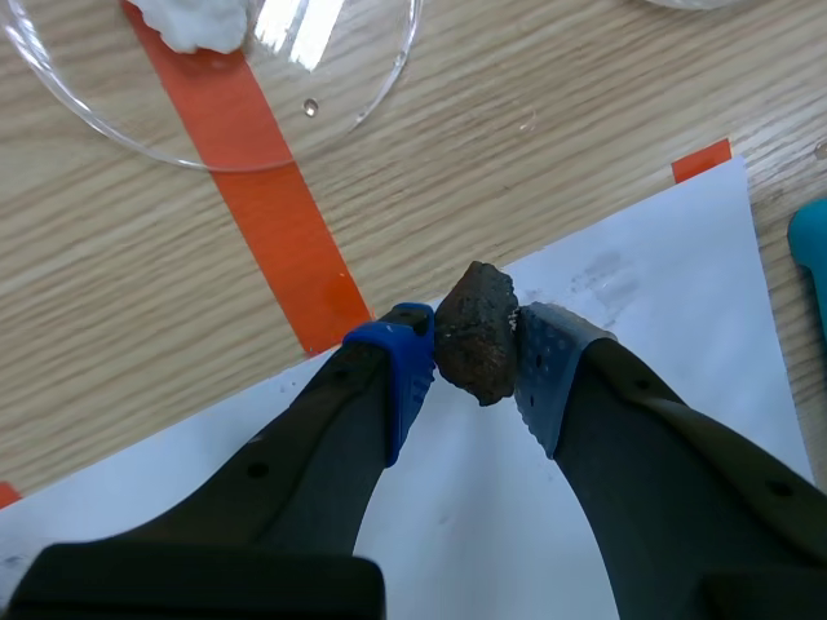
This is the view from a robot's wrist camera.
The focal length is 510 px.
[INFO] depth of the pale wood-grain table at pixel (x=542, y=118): 14 centimeters
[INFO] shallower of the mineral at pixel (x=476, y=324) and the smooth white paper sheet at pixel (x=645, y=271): The mineral
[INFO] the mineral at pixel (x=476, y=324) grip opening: 2 centimeters
